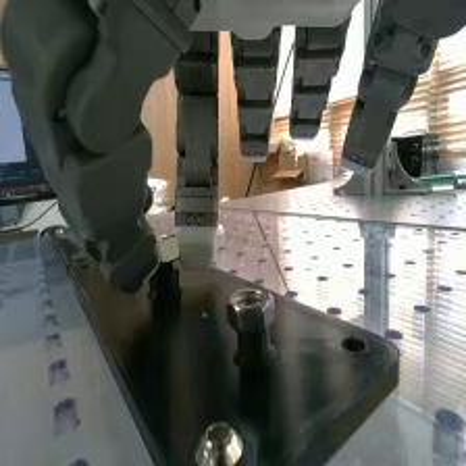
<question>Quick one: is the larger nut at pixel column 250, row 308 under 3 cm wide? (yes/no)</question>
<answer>yes</answer>
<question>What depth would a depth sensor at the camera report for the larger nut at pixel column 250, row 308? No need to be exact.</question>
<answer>about 8 cm</answer>
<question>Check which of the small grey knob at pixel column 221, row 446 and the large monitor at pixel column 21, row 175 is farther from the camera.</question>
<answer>the large monitor</answer>
